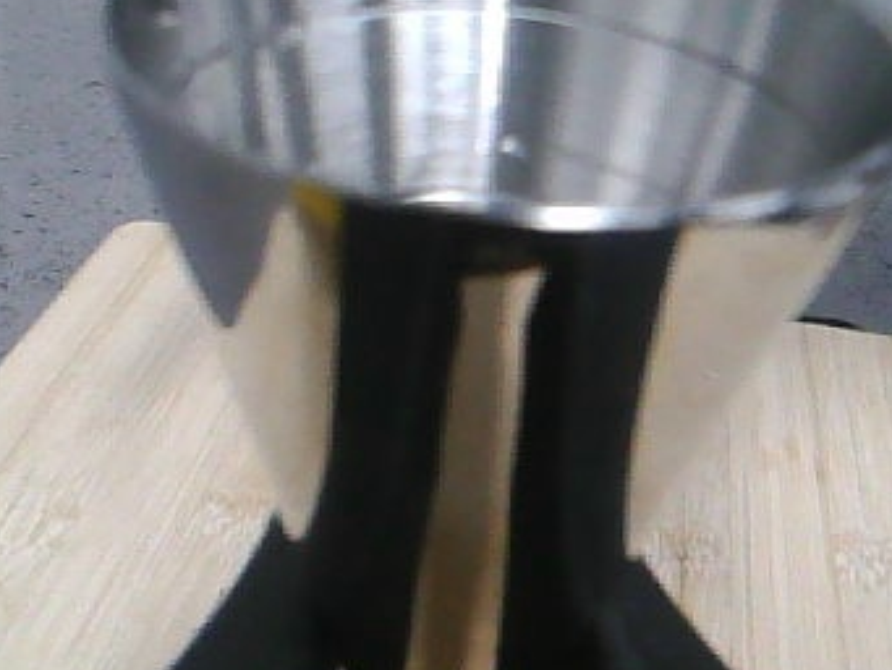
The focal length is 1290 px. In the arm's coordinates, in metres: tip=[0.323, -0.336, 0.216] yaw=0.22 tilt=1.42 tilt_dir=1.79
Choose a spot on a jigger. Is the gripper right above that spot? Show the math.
Jigger: pixel (514, 176)
Spot straight below the gripper: (444, 596)
Offset right in the image ≈ 0.004 m
Offset up in the image ≈ -0.002 m
Image right, in the arm's axes = (cos(yaw), sin(yaw)) = (cos(0.22), sin(0.22)) = (0.976, 0.218)
Image up, in the arm's axes = (-sin(yaw), cos(yaw)) = (-0.218, 0.976)
Move = offset right × image right + offset up × image up = 0.004 × (0.976, 0.218) + (-0.002) × (-0.218, 0.976) = (0.004, -0.001) m
Goal = tip + move = (0.323, -0.336) + (0.004, -0.001) = (0.327, -0.337) m
Length of the move = √(0.004² + (-0.001)²) = 0.004 m
Lined up (within 0.02 m)? 0.004 < 0.02, so yes
